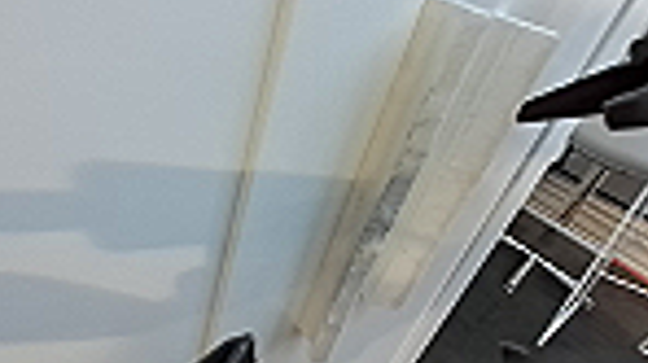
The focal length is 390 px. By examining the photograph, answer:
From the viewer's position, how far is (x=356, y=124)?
0.18 meters

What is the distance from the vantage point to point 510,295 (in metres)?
1.85

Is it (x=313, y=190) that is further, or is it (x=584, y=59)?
(x=584, y=59)

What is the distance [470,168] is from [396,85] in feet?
0.29

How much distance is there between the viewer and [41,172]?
0.11m

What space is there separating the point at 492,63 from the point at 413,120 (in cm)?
6.0

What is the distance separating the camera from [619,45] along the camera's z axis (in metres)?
0.42

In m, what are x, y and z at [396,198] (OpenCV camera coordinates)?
(0.033, 0.008, 0.182)

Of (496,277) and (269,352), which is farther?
(496,277)

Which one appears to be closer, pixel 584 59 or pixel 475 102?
pixel 475 102

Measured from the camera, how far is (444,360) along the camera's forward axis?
1426 mm

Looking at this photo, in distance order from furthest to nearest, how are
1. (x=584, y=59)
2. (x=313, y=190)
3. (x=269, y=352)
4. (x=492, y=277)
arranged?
(x=492, y=277)
(x=584, y=59)
(x=269, y=352)
(x=313, y=190)

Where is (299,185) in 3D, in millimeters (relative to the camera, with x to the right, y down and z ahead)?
(-11, 2, 184)

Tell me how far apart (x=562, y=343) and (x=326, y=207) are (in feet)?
6.18

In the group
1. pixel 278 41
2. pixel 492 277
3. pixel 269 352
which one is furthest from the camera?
pixel 492 277

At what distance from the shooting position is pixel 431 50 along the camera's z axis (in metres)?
0.16

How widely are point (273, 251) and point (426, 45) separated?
0.398ft

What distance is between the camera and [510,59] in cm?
19.7

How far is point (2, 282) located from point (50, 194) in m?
0.04

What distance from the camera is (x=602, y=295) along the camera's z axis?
205.9cm

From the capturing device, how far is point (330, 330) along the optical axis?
0.23m

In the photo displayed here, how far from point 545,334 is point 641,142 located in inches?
32.92

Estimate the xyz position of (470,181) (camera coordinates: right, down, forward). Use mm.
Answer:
(89, 0, 244)
